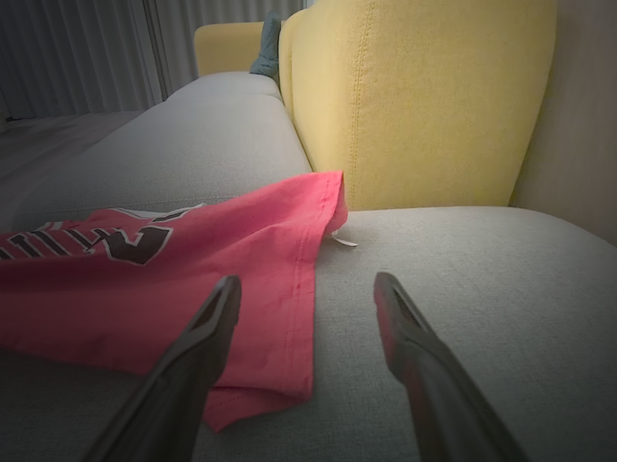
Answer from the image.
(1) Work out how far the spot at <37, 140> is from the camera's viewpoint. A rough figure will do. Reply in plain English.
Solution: It's 244 cm away.
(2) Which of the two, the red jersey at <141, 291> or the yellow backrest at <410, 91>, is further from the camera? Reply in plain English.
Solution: The farther one is the yellow backrest.
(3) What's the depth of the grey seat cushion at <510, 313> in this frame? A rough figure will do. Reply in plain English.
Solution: Around 25 cm.
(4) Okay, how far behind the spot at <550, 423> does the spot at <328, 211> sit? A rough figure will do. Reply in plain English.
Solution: About 14 cm further away.
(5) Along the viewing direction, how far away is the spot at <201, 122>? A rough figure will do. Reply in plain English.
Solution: I'd estimate 93 cm.
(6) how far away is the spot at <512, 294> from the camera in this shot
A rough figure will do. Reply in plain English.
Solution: Somewhere near 27 cm.
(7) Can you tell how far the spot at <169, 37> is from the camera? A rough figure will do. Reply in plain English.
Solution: Roughly 318 cm.
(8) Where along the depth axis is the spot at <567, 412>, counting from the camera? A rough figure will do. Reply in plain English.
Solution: Roughly 18 cm from the viewpoint.
